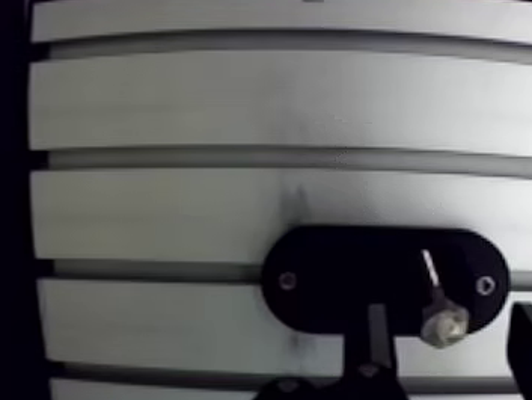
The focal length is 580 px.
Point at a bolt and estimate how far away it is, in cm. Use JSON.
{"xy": [285, 280], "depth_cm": 23.3}
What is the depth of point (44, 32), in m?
0.218
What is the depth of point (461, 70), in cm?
22.8
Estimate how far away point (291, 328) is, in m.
0.238
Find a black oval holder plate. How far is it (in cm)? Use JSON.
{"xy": [338, 267], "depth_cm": 23.3}
